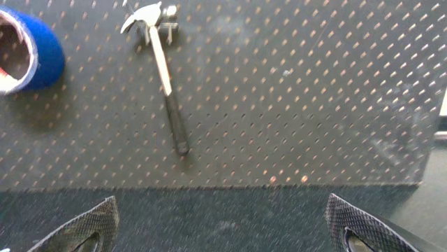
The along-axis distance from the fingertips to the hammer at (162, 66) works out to 22.0 centimeters.
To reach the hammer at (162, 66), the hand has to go left.
